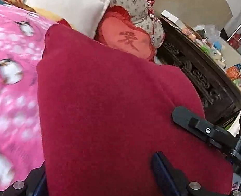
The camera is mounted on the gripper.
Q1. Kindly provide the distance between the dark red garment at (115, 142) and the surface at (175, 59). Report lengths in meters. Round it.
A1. approx 1.28 m

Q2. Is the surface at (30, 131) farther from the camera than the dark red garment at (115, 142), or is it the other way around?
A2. The surface at (30, 131) is more distant.

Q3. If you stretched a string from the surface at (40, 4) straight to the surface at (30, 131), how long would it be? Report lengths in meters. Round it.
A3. The distance is about 0.61 m.

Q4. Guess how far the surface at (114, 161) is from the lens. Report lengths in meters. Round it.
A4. About 0.09 m.

